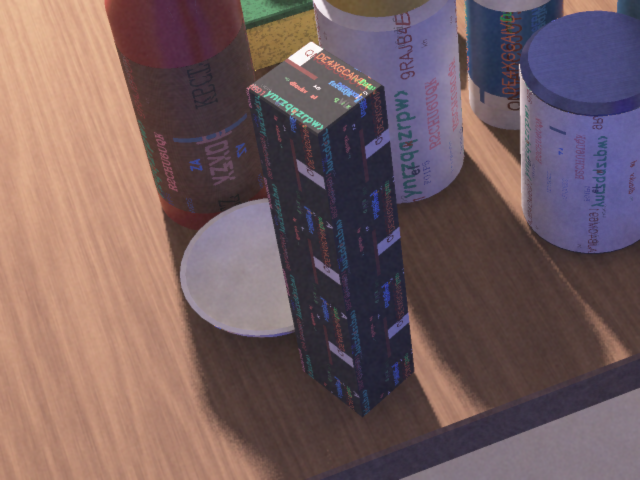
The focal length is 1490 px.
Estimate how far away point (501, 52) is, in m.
0.807
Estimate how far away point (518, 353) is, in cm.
74.7
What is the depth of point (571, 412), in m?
0.752
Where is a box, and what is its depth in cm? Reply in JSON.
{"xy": [335, 222], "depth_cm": 62.4}
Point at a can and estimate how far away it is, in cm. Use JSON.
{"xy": [582, 132], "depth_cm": 71.2}
